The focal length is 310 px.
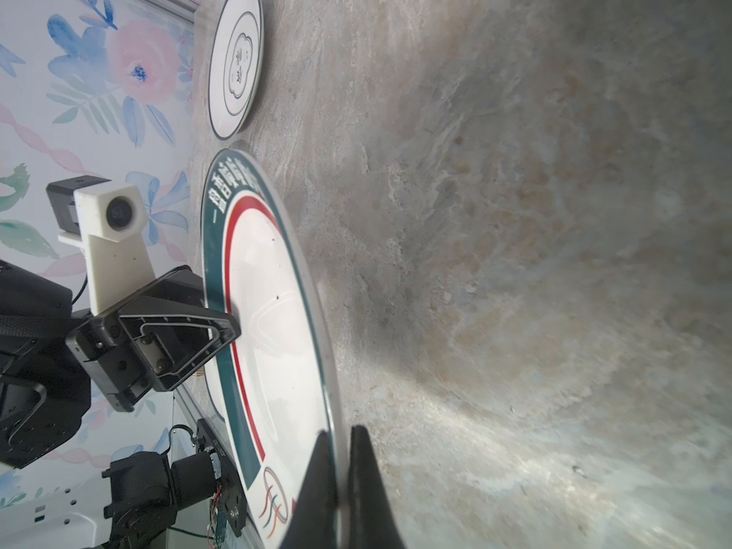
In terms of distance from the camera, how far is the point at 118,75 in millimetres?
550

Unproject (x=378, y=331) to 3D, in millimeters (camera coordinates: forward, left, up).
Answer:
(240, -8, -41)

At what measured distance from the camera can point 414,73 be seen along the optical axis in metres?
0.216

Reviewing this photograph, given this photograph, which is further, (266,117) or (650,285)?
(266,117)

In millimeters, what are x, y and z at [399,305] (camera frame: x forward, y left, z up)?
(226, -23, -21)

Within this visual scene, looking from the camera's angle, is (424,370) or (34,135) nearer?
(424,370)

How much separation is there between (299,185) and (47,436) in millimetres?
304

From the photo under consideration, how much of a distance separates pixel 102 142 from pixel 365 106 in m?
0.596

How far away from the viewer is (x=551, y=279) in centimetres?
16.1

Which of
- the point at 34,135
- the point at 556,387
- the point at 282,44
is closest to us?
the point at 556,387

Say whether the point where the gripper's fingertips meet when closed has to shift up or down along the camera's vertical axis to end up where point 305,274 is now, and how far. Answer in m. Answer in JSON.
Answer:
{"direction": "up", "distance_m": 0.051}

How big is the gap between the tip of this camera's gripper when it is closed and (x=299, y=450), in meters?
0.054

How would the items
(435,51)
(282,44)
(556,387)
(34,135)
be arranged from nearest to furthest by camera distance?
1. (556,387)
2. (435,51)
3. (282,44)
4. (34,135)

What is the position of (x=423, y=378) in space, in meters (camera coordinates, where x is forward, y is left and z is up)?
(0.212, -0.037, -0.065)

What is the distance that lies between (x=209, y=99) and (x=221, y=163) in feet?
1.380

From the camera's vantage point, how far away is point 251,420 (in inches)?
7.26

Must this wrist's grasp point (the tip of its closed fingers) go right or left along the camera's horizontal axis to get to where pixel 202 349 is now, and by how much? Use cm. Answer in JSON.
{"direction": "left", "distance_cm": 10.1}

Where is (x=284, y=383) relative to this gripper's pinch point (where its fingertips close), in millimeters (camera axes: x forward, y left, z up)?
(52, 32, 1)

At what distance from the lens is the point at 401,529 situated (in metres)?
0.224

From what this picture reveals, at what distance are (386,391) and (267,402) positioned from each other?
0.098m

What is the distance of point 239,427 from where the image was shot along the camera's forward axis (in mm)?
196

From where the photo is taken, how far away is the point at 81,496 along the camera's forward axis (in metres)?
0.340

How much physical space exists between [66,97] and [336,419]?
75.8 cm

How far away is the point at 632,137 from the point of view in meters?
0.141

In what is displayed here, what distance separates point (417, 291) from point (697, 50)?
0.504 ft

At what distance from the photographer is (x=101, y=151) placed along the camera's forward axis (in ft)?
1.790

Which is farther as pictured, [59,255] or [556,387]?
[59,255]
